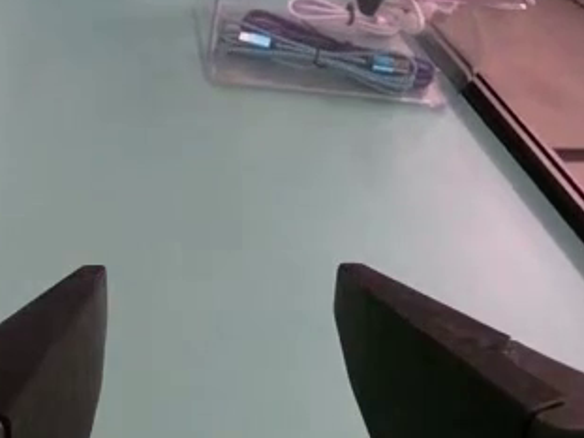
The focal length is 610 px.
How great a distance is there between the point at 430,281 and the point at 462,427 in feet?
1.002

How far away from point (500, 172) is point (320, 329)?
0.217m

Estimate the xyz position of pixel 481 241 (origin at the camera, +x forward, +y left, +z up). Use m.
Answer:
(0.414, -0.116, -0.013)

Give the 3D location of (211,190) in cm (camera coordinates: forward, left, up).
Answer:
(37.5, 5.0, 1.7)

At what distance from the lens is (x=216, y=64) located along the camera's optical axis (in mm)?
452

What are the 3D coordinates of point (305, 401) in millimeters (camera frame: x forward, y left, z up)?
(298, -5, -85)

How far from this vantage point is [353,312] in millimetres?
106

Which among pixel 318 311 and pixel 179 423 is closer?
pixel 179 423

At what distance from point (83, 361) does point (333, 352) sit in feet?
0.816

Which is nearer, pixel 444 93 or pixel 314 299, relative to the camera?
pixel 314 299

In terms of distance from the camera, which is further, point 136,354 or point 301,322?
point 301,322

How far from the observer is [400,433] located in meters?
0.092

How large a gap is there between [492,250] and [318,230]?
0.372ft

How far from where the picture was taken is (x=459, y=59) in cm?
49.2

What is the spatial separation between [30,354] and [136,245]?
0.266 m

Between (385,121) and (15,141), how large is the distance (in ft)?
0.890

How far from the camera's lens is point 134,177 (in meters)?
0.363

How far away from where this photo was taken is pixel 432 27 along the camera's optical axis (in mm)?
462

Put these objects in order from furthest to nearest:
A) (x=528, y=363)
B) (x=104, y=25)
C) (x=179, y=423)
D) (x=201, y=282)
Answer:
(x=104, y=25)
(x=201, y=282)
(x=179, y=423)
(x=528, y=363)

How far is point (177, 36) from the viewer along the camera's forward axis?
0.483 meters

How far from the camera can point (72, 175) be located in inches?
13.73

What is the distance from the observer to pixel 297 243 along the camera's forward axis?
36.6 centimetres

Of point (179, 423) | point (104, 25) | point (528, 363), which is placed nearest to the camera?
point (528, 363)
